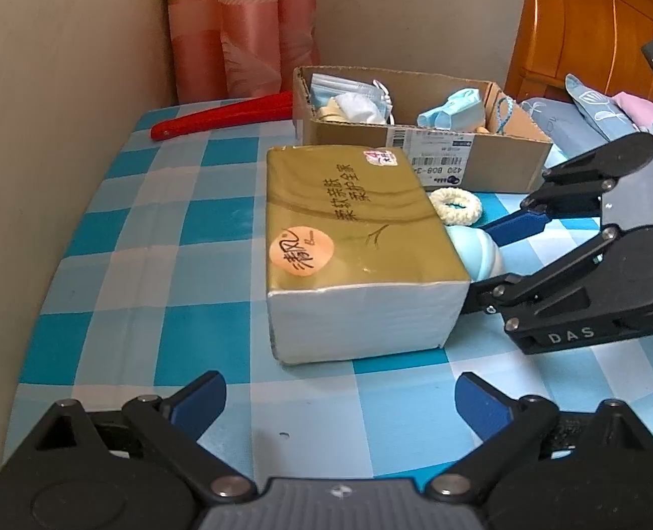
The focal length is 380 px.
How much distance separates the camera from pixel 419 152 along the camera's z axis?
0.29 meters

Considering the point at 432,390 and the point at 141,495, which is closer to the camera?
the point at 141,495

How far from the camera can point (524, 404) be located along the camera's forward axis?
0.09m

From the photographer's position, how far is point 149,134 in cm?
39.7

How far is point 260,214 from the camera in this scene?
0.950ft

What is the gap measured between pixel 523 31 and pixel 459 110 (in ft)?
2.96

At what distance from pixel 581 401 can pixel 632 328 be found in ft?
0.34

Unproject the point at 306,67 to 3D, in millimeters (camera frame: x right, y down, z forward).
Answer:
(-22, -202, 346)

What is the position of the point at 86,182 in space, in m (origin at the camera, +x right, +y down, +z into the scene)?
(-0.230, -0.083, 0.302)

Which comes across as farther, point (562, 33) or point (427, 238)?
point (562, 33)

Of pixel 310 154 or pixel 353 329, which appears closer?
pixel 353 329

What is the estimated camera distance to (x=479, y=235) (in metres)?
0.21

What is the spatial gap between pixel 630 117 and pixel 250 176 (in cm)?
106.5

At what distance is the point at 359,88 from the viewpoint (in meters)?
0.33

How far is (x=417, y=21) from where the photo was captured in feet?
3.18

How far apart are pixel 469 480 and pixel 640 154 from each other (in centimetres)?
19.1

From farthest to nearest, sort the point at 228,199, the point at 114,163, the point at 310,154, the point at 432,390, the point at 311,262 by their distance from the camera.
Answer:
the point at 114,163
the point at 228,199
the point at 310,154
the point at 432,390
the point at 311,262

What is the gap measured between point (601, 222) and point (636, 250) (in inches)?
1.19

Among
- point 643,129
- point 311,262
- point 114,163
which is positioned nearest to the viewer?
point 311,262

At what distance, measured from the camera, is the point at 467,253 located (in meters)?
0.20

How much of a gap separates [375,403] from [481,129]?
12.56 inches

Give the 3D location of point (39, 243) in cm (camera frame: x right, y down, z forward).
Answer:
(-21.8, -2.0, 22.3)

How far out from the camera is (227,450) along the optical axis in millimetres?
162
